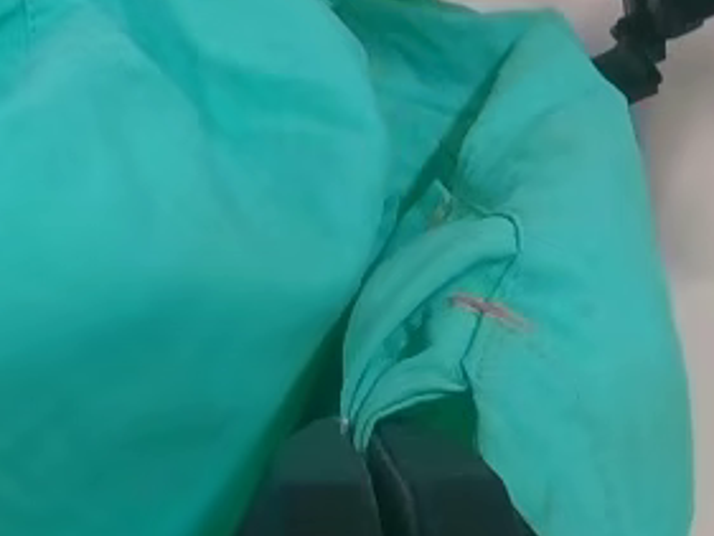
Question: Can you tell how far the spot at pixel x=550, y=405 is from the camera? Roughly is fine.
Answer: 12 centimeters.

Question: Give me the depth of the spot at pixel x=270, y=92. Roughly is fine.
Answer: 16 centimeters.

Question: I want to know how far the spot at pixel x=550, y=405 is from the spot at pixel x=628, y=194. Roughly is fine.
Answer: 6 centimeters.

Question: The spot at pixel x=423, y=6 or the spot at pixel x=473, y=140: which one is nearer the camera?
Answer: The spot at pixel x=473, y=140.

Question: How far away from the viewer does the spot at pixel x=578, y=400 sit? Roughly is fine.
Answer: 12 centimeters.

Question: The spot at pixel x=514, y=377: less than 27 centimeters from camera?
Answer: Yep.

